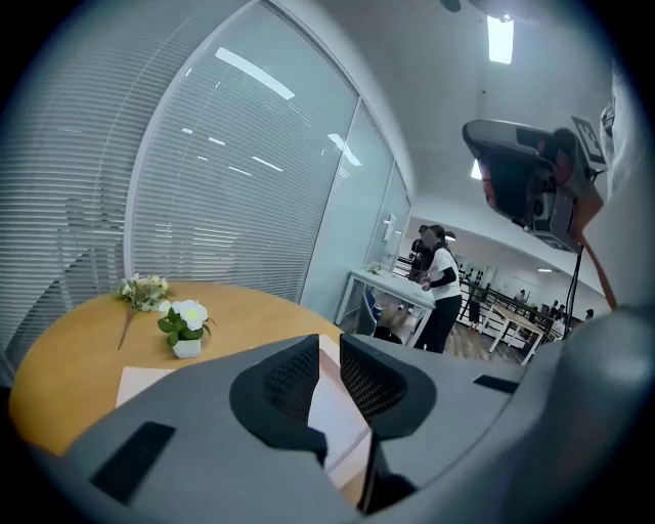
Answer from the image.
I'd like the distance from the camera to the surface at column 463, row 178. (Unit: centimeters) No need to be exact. 295
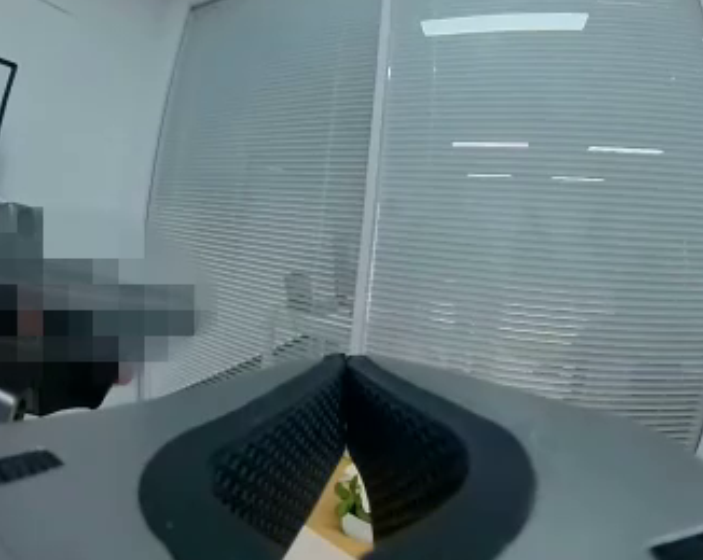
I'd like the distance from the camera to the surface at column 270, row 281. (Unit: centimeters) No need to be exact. 116
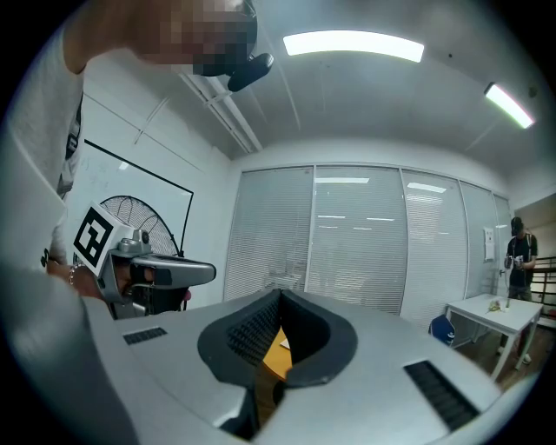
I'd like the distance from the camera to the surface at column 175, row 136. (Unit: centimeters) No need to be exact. 118
